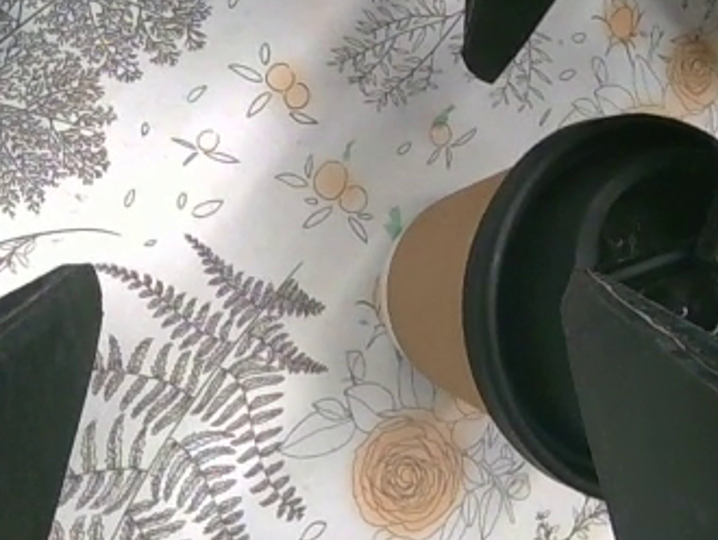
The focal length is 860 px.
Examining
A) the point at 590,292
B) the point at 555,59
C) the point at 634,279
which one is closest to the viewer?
the point at 590,292

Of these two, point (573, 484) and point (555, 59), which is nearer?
point (573, 484)

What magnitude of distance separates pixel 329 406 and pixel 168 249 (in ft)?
0.233

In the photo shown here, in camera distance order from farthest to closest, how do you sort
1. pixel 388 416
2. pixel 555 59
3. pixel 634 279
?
pixel 555 59
pixel 388 416
pixel 634 279

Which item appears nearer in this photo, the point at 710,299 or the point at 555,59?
the point at 710,299

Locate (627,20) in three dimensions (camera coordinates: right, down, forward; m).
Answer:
(0.102, -0.094, 0.318)

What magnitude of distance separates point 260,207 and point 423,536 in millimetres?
119

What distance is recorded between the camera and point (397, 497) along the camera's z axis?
0.931 ft

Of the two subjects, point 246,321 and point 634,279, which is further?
point 246,321

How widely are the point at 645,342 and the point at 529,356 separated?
0.237 feet

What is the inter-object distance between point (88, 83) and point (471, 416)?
164 mm

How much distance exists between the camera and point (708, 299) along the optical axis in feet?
0.624

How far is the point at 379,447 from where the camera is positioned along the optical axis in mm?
282

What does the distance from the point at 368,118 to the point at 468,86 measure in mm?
40

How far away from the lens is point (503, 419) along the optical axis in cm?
18.7

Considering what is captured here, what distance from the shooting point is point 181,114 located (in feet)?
0.847

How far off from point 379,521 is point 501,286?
12.4cm

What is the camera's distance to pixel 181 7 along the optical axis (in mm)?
258

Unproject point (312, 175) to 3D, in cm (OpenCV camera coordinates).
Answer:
(-1.5, -3.1, 27.3)

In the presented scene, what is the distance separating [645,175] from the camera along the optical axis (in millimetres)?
180

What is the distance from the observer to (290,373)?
0.888 ft

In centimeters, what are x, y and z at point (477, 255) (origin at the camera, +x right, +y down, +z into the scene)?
(2.6, -0.3, 18.8)

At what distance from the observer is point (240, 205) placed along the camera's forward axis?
26.5 centimetres
